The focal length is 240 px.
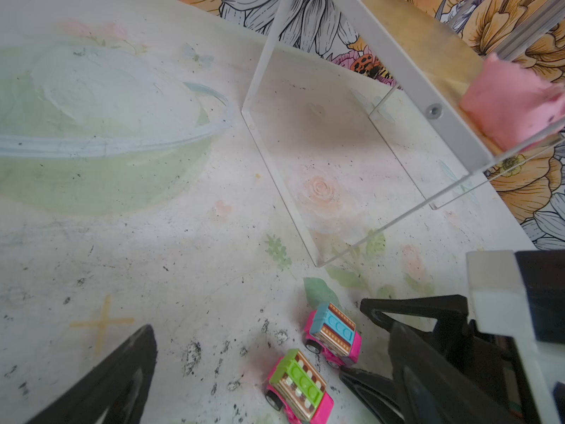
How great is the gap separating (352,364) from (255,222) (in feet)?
0.455

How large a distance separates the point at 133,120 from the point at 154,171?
0.059 metres

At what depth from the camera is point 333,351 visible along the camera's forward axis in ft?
0.615

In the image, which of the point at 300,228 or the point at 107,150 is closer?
the point at 107,150

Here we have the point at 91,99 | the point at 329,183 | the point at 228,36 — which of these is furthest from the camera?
the point at 228,36

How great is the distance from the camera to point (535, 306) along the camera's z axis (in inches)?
4.27

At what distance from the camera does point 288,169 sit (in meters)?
0.293

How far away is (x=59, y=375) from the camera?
0.425ft

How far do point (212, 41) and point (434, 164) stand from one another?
48.0 cm

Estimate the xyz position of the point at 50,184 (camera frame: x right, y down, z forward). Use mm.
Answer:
(-169, -19, 167)

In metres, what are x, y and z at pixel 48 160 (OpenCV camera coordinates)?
(-0.178, -0.036, 0.173)

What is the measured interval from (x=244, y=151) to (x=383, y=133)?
320 millimetres

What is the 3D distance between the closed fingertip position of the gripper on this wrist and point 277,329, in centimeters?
11.0

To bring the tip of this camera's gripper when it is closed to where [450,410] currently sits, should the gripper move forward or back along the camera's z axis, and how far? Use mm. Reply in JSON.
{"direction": "back", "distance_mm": 25}

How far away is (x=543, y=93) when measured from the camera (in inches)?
4.59

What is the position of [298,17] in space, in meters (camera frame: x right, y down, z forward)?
(0.030, -0.352, 0.451)

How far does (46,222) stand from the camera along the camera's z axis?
156 millimetres

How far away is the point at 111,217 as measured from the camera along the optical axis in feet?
0.579

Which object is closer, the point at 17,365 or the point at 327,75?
the point at 17,365

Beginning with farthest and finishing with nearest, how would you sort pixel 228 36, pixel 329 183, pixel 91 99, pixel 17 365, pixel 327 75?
pixel 327 75 > pixel 228 36 > pixel 329 183 > pixel 91 99 > pixel 17 365

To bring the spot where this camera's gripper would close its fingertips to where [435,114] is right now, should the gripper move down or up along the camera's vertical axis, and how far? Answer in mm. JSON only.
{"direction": "up", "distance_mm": 99}

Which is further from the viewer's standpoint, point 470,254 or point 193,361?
point 193,361

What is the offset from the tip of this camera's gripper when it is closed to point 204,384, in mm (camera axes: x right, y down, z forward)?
(-47, 58, 63)

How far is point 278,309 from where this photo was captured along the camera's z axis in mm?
206

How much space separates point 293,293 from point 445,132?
0.161m

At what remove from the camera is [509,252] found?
0.128 metres

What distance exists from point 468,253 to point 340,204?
6.95 inches
